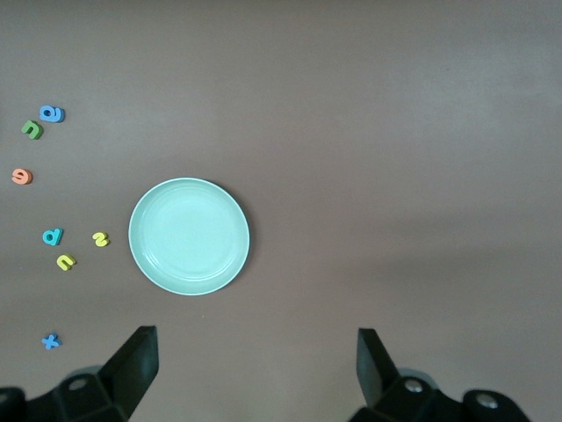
The along-axis distance from the fingertips to the round mint-green plate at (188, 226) works out to 16 inches.
The off-center distance of the round mint-green plate from the gripper centerline is 6 inches left.
